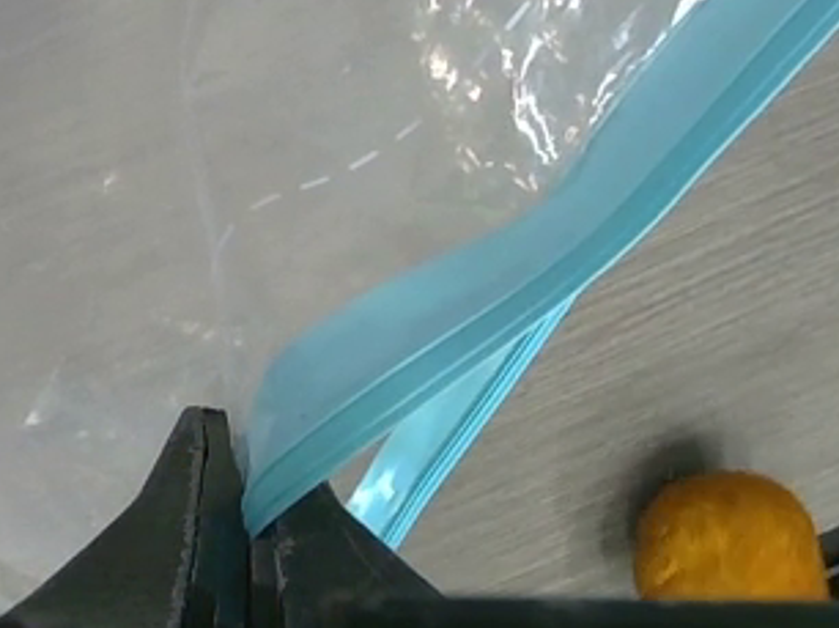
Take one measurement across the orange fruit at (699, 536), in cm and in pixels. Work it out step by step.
Actual size ≈ 5.4 cm
Endpoints: (637, 536), (815, 536)
Size in pixels = 815 − 637 = 178 px
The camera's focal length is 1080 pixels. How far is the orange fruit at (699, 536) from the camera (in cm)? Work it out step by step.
Depth = focal length × actual size ÷ size in pixels = 1080 × 5.4 ÷ 178 = 32.8 cm
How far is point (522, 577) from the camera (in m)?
0.360
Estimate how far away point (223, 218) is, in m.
0.273
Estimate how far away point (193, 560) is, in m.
0.091
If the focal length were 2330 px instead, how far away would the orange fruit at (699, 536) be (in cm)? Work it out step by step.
Depth = focal length × actual size ÷ size in pixels = 2330 × 5.4 ÷ 178 = 70.7 cm
